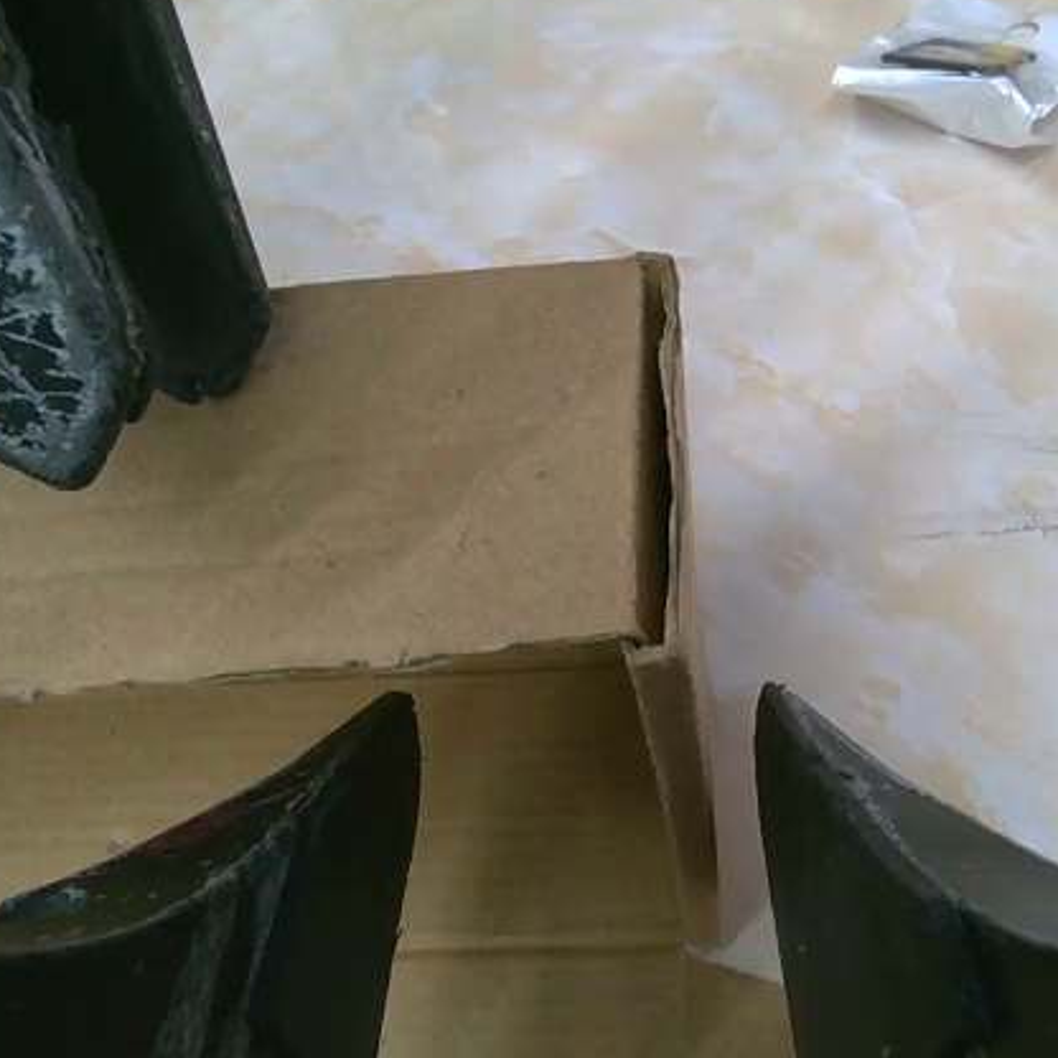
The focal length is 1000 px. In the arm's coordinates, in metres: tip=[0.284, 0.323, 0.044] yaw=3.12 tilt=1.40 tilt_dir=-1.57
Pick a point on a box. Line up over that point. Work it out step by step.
Box: at (431, 507)
Where the gripper would land: (590, 715)
Error right in the image ≈ -0.008 m
Error up in the image ≈ -0.004 m
Image right, in the arm's axes = (cos(yaw), sin(yaw)) = (cos(3.12), sin(3.12)) = (-1.000, 0.022)
Image up, in the arm's axes = (-sin(yaw), cos(yaw)) = (-0.022, -1.000)
Move = error right × image right + error up × image up = -0.008 × (-1.000, 0.022) + (-0.004) × (-0.022, -1.000) = (0.008, 0.004) m
Target = tip + move = (0.284, 0.323) + (0.008, 0.004) = (0.292, 0.327) m
Length of the move = √(0.008² + 0.004²) = 0.009 m
Lined up before the move (within 0.02 m)? 0.009 < 0.02, so yes
